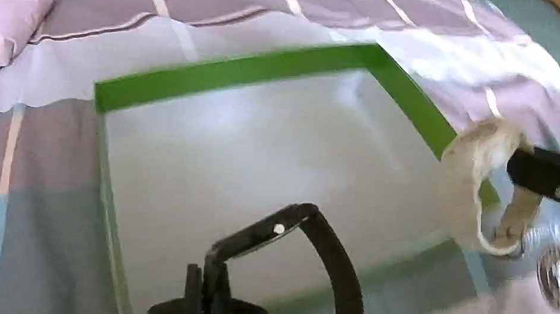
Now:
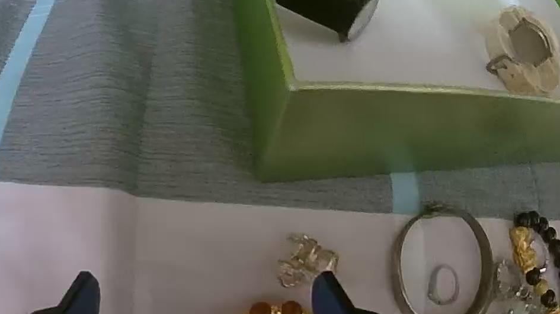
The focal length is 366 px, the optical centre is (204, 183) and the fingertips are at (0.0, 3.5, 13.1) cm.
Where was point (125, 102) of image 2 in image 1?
[62, 313]
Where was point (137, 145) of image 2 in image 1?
out of view
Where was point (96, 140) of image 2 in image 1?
out of view
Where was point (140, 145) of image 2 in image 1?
out of view
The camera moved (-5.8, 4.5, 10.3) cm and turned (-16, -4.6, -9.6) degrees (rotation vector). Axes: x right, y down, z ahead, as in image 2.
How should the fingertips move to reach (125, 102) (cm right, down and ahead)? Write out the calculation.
Same point in image 1: (62, 313)
Lens distortion: too large to triangulate
Depth by eye ≈ 16.8 cm
Right of the camera ≈ -3.7 cm
Down from the camera ≈ -3.9 cm
From the fingertips = (right, down, depth) − fingertips = (-3.7, -3.9, 16.8) − (0.0, 3.5, 13.1) = (-3.7, -7.4, 3.7) cm
Would the fingertips close on that exact spot? no
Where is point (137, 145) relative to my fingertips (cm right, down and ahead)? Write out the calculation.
Same point in image 1: out of view, so can't triangulate
Depth by eye ≈ 16.1 cm
Right of the camera = (x − centre x) × depth / focal length = (137 − 204) × 16.1 / 366 = -2.9 cm
Down from the camera = (y − centre y) × depth / focal length = (145 − 183) × 16.1 / 366 = -1.7 cm
From the fingertips = (right, down, depth) − fingertips = (-2.9, -1.7, 16.1) − (0.0, 3.5, 13.1) = (-2.9, -5.2, 3.0) cm
Would the fingertips close on that exact spot? no
